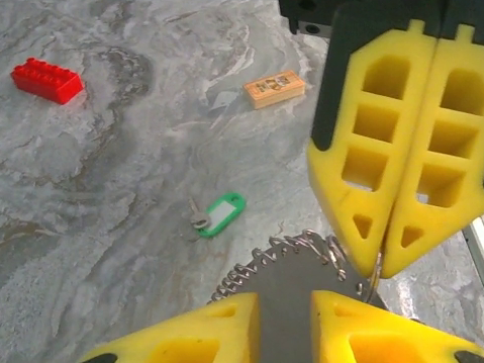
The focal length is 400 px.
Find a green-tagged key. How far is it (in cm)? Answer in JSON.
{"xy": [228, 205], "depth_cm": 32.8}
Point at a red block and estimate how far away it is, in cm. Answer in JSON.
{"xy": [54, 83], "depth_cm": 39.6}
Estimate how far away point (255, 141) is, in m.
0.382
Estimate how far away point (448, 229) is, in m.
0.099
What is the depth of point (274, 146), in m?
0.378
